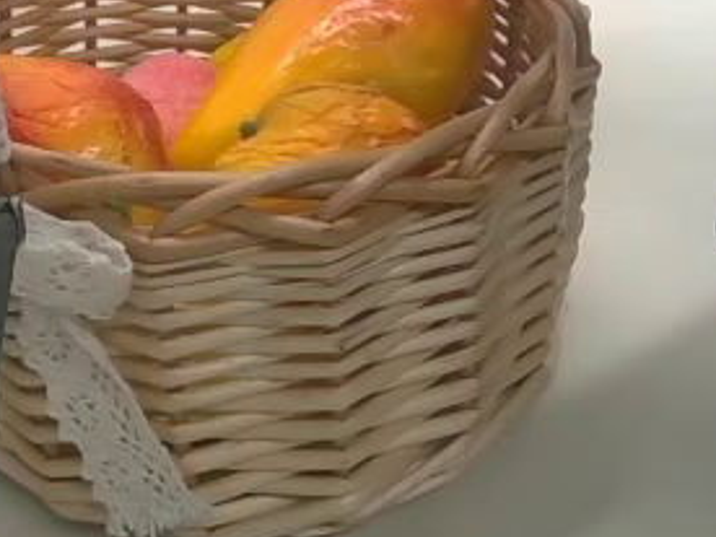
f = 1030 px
**how far away is the elongated mango-like fruit at column 348, row 42 from the camera in this shot**
10.7 inches

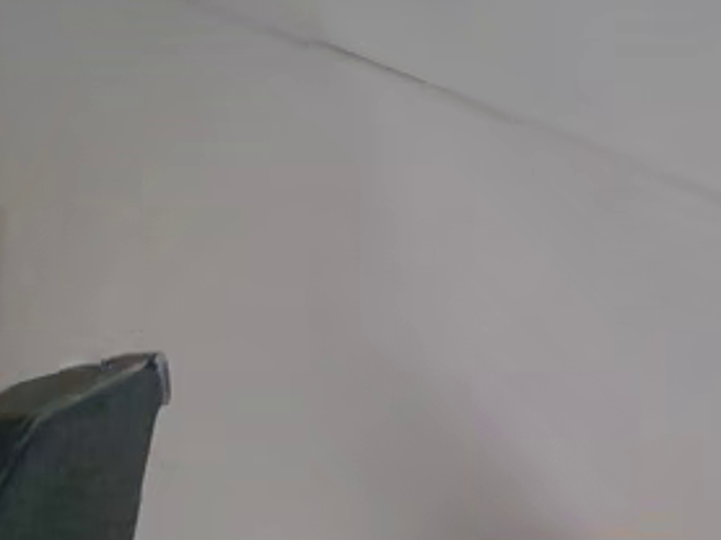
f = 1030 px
**how far away is the spot at column 307, row 19 from the camera in this shot**
9.6 inches

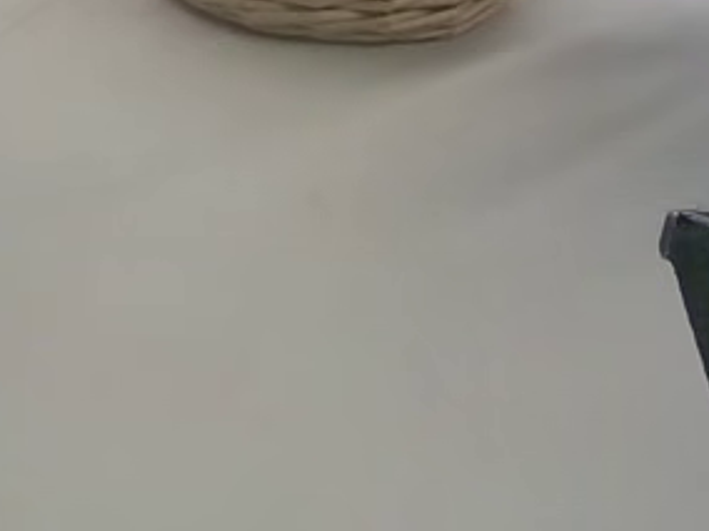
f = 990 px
**how far away is the spot at column 300, row 223 from the camera in this shot**
13.8 inches

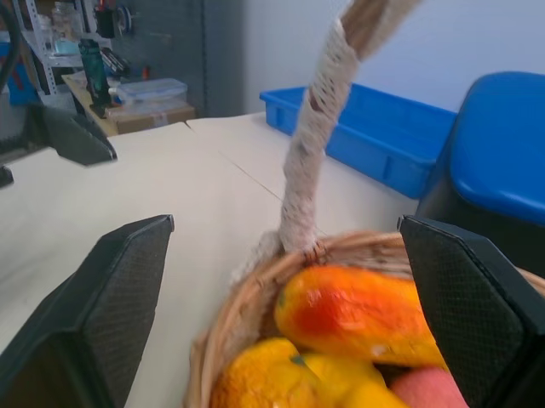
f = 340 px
**how far away is the spot at column 291, row 298 from the camera in this shot**
7.3 inches

